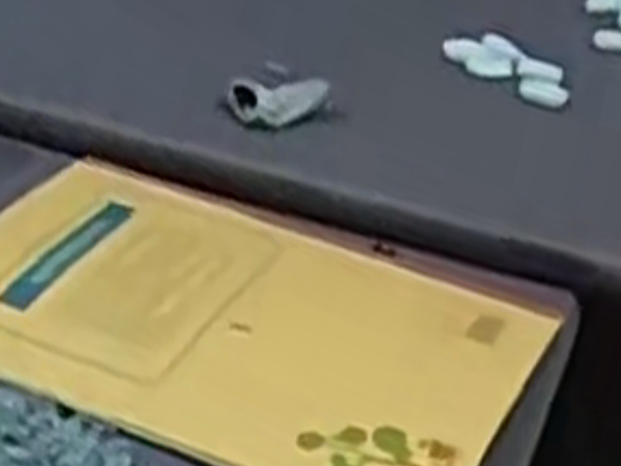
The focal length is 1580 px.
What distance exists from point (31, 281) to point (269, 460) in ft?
0.418

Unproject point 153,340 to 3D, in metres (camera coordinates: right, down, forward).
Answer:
(-0.054, 0.037, 0.541)

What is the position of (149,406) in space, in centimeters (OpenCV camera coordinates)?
(-5.4, 5.8, 52.4)

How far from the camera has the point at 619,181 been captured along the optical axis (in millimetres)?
802

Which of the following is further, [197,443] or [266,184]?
[266,184]

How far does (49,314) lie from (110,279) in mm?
26

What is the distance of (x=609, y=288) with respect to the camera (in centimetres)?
63.2

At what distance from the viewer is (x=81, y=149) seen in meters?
0.712

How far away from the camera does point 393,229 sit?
664 mm

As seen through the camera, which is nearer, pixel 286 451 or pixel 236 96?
pixel 286 451

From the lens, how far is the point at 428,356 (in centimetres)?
56.7

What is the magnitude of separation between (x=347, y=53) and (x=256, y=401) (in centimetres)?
55.5

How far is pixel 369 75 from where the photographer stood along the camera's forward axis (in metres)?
1.068

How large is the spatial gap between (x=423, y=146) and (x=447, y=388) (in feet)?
1.925

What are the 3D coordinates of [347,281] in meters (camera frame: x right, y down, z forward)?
(0.014, 0.019, 0.607)

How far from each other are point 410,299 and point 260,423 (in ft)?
0.336

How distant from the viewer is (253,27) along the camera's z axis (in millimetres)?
1059

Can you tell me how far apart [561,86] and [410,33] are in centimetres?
24.9

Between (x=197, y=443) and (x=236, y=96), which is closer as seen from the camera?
(x=197, y=443)

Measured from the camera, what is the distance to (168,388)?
20.77 inches

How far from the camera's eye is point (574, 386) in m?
0.666
